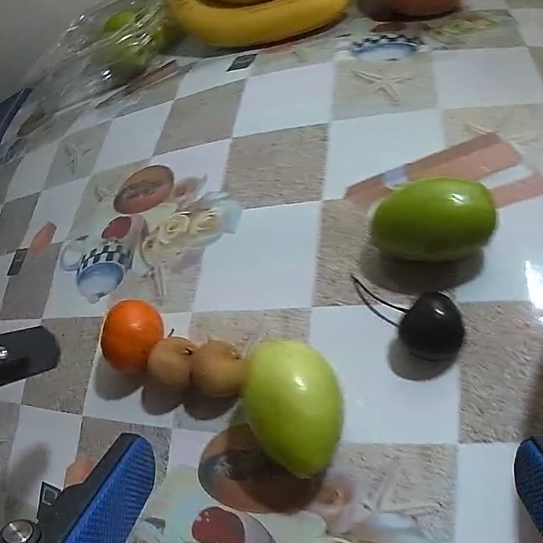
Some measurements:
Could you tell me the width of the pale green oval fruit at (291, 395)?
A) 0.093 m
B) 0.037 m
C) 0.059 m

B

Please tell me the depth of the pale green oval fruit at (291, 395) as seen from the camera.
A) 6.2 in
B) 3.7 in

A

